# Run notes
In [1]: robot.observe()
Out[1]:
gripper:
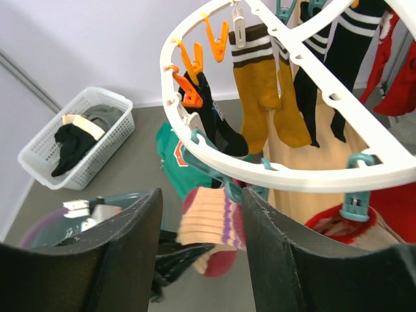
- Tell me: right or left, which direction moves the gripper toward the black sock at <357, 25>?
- Right.
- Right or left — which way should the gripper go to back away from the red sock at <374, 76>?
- Left.
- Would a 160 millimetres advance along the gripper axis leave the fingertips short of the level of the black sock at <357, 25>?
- Yes.
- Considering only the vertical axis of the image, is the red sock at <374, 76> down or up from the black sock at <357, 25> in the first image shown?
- Down.
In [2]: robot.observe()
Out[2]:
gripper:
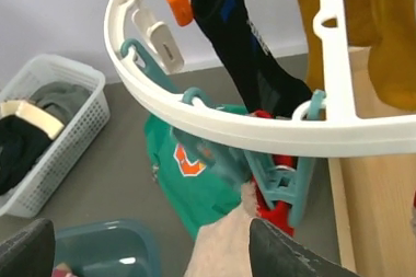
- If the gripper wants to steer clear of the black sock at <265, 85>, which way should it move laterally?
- Left.
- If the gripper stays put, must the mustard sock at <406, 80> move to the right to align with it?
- No.
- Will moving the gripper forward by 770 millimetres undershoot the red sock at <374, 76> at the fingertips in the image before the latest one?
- No.
